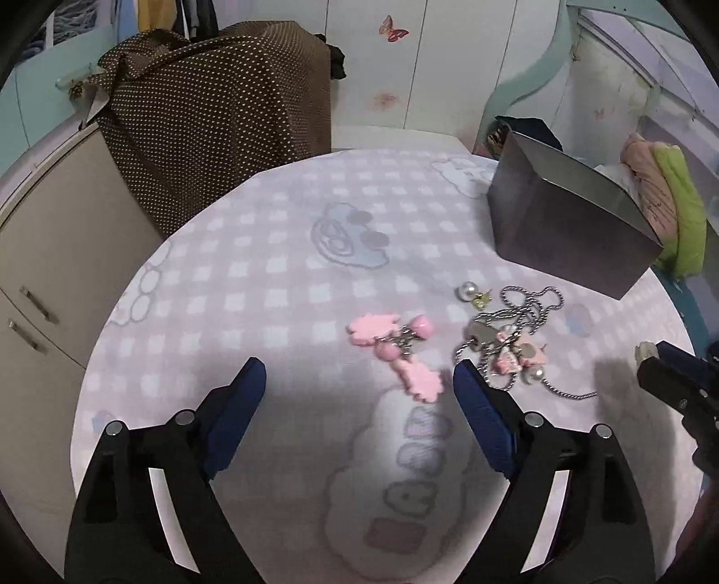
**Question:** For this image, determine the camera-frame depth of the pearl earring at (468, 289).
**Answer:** 0.152 m.

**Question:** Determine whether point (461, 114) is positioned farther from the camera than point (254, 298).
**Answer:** Yes.

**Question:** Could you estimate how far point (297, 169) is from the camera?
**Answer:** 0.228 m.

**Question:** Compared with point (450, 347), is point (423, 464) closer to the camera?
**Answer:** Yes.

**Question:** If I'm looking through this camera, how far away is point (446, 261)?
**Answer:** 0.171 m.

